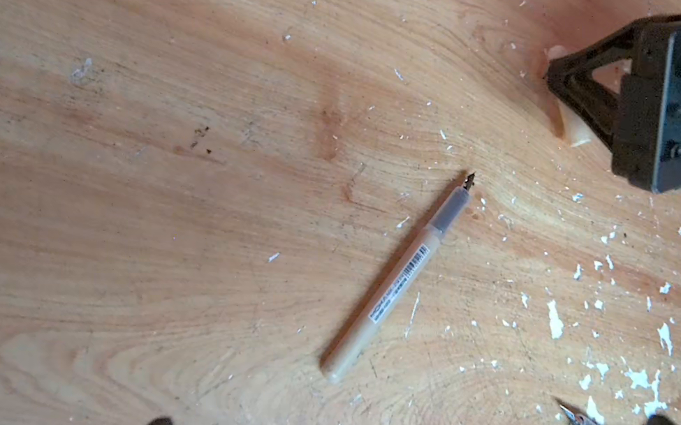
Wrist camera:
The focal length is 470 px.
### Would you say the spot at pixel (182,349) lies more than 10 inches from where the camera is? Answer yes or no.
No.

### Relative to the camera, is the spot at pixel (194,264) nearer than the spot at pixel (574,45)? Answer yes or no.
Yes.

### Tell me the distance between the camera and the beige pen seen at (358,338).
8.9 inches.

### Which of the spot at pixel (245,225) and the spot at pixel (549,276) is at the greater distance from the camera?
The spot at pixel (549,276).

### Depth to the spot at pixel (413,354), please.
9.4 inches.

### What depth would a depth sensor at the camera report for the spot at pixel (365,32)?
9.8 inches.

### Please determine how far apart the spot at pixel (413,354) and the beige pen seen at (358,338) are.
1.3 inches.

